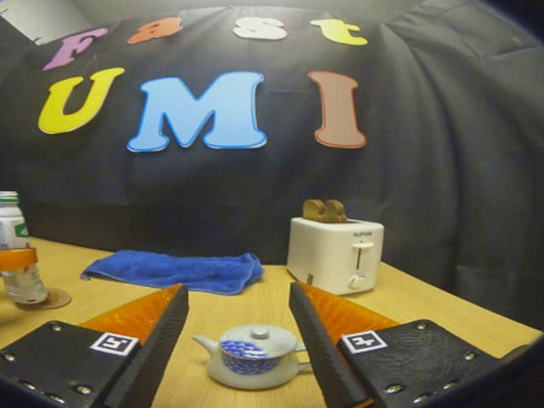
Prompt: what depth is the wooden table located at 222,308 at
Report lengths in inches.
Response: 12.8 inches

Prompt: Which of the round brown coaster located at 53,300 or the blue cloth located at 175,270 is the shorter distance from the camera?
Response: the round brown coaster

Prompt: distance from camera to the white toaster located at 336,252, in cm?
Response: 39.0 centimeters

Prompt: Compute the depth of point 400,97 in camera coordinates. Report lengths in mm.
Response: 594 millimeters

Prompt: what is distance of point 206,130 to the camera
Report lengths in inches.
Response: 22.7 inches

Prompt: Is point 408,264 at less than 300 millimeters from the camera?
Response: nope

